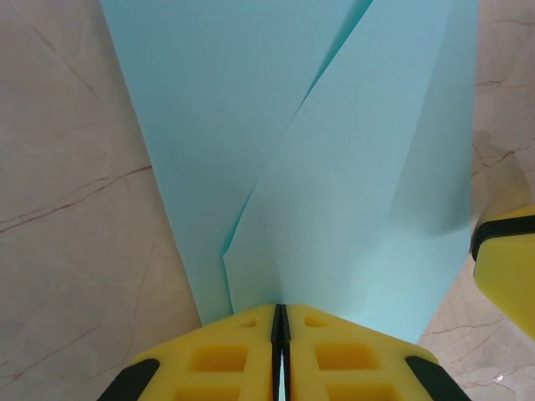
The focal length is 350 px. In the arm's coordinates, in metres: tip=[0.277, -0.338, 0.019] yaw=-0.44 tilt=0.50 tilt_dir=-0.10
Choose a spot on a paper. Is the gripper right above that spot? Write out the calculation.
Paper: pixel (354, 230)
Spot straight below the gripper: (278, 319)
Offset right in the picture ≈ 0.023 m
Offset up in the picture ≈ 0.022 m
Picture right, in the arm's axes = (cos(yaw), sin(yaw)) = (cos(-0.44), sin(-0.44)) = (0.905, -0.426)
Picture up, in the arm's axes = (-sin(yaw), cos(yaw)) = (0.426, 0.905)
Move = offset right × picture right + offset up × picture up = 0.023 × (0.905, -0.426) + 0.022 × (0.426, 0.905) = (0.030, 0.010) m
Goal = tip + move = (0.277, -0.338) + (0.030, 0.010) = (0.307, -0.328) m
Length of the move = √(0.030² + 0.010²) = 0.032 m
Lined up (within 0.02 m)? 0.032 ≥ 0.02, so no
